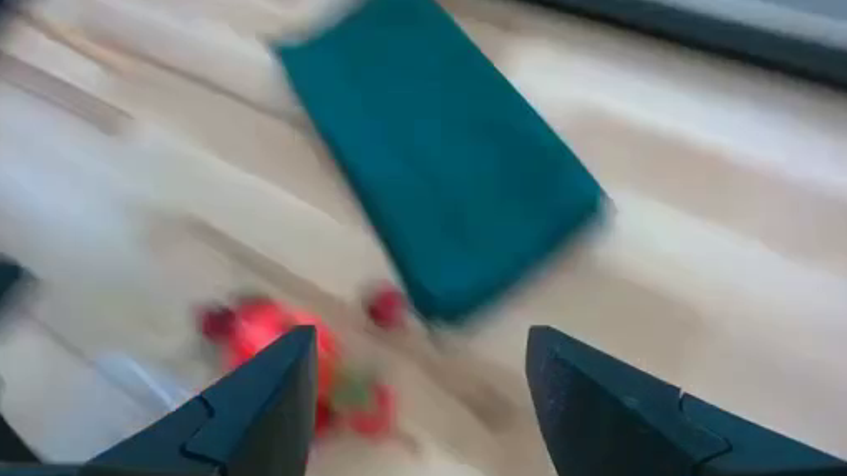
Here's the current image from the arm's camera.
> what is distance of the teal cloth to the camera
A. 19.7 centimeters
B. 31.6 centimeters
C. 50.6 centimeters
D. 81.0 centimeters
B.
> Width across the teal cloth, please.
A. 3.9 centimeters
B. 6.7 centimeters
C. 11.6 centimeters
C.
